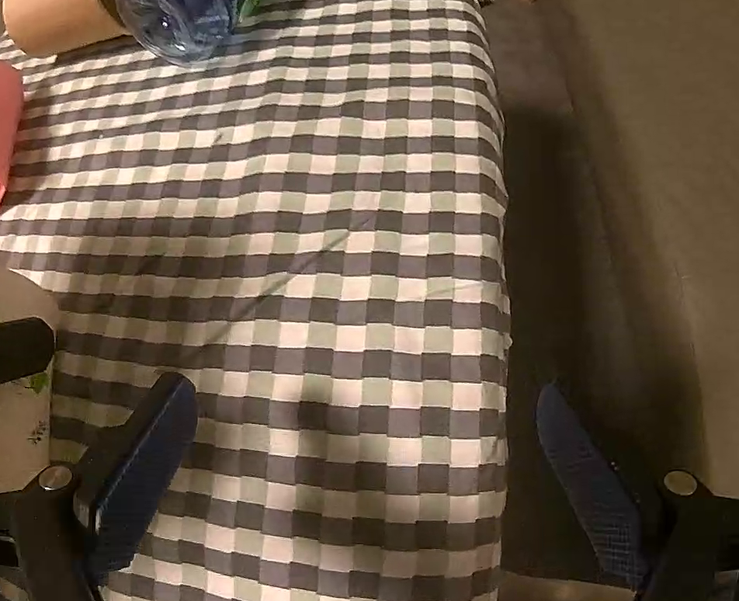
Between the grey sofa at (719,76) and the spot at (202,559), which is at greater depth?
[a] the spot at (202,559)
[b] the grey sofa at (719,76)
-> b
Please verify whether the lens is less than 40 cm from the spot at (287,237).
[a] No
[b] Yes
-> b
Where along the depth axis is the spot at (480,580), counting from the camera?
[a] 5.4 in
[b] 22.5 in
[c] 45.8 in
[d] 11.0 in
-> a
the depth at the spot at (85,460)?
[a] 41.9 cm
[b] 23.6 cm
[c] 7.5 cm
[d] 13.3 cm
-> c
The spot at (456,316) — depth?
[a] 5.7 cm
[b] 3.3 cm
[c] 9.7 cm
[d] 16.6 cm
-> d
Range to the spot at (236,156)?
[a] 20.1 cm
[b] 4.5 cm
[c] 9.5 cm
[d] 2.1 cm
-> a
